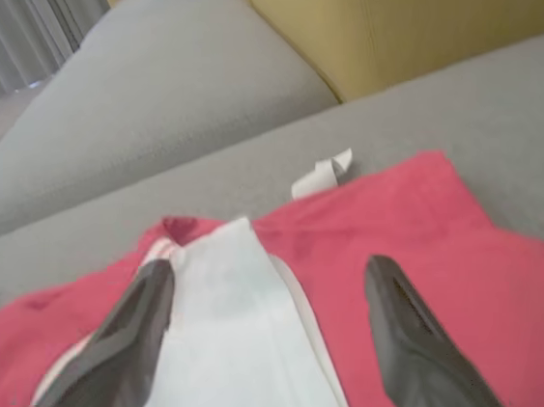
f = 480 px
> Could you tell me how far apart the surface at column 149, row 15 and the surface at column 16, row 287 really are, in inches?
49.0 inches
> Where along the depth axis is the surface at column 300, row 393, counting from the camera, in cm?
15.3 centimetres
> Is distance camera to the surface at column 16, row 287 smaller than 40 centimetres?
Yes
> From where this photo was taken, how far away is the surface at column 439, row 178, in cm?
21.5 centimetres
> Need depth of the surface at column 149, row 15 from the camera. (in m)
1.380 metres
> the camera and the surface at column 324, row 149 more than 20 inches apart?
No
